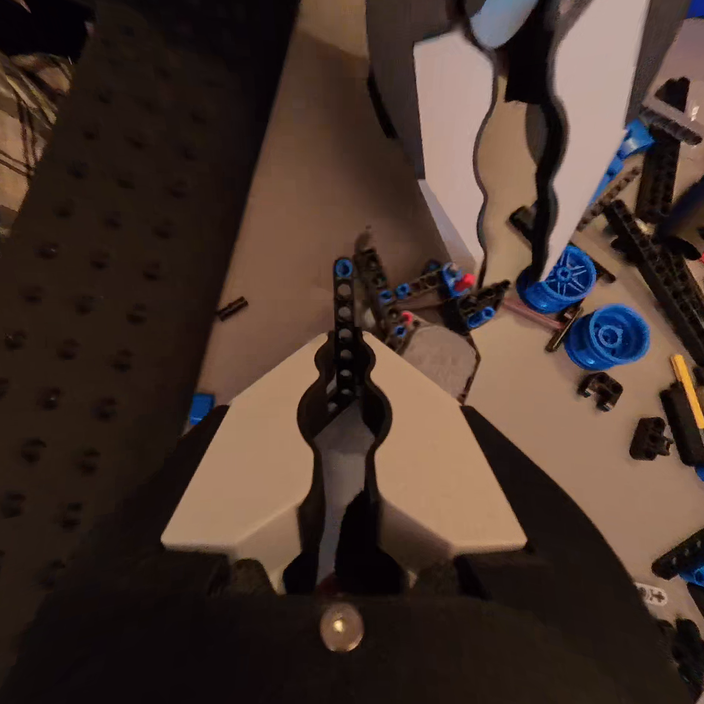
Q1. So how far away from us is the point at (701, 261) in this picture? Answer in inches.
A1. 8.7 inches

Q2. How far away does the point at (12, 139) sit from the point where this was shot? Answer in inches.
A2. 7.4 inches

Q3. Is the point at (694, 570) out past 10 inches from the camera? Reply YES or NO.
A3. NO

